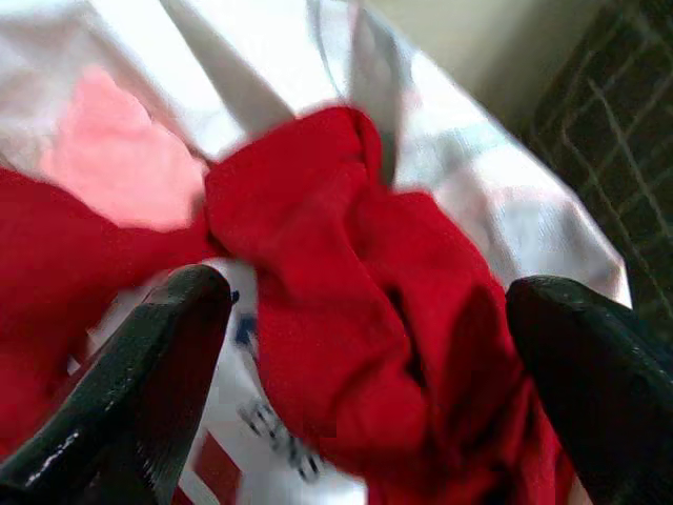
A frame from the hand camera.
Question: Range to the surface at x=272, y=210 (cm)?
Answer: 14.9

Question: distance the surface at x=325, y=172 and the surface at x=563, y=261
(Unit: cm)
Answer: 8.4

Question: Tell me if the surface at x=325, y=172 is beyond 32cm from the camera. Yes or no?
Answer: no

Question: what is distance of the surface at x=483, y=351 to the camera
(Unit: cm)
Answer: 9.9

